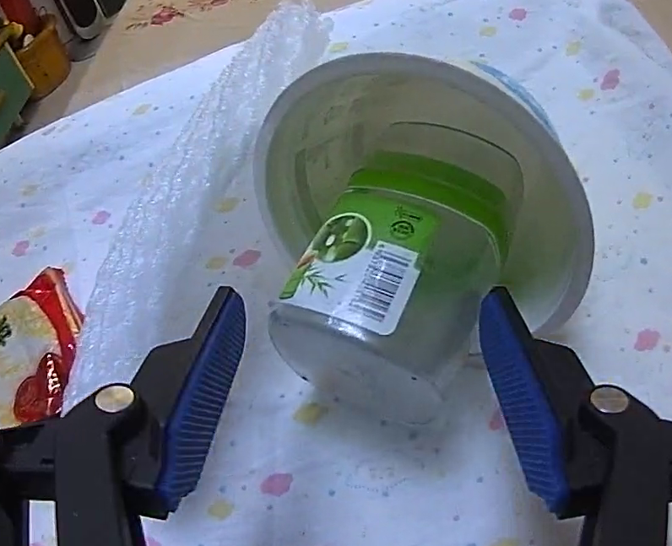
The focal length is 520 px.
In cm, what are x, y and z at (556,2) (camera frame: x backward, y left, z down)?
(-20.4, -10.5, -12.4)

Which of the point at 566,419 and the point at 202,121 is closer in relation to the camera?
the point at 566,419

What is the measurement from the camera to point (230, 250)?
0.190 metres

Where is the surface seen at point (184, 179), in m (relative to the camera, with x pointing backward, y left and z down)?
(-0.130, 0.040, -0.023)

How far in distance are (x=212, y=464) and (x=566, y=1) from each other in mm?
242

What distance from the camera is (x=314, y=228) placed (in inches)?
5.71

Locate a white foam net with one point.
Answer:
(181, 193)

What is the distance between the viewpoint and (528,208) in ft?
0.386

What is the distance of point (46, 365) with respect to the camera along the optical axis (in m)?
0.174

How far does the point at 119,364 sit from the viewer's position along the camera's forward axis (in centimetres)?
12.0

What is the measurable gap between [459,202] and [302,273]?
0.040m

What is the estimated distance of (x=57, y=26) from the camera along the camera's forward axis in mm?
1884

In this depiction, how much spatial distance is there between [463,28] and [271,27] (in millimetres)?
110

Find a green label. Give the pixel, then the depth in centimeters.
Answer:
[392, 286], 11.2 centimeters

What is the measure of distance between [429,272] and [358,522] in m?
0.075

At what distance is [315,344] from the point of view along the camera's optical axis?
11.8cm

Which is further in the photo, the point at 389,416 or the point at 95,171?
the point at 95,171

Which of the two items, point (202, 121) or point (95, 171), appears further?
point (95, 171)

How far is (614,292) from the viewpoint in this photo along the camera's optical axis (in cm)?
14.8
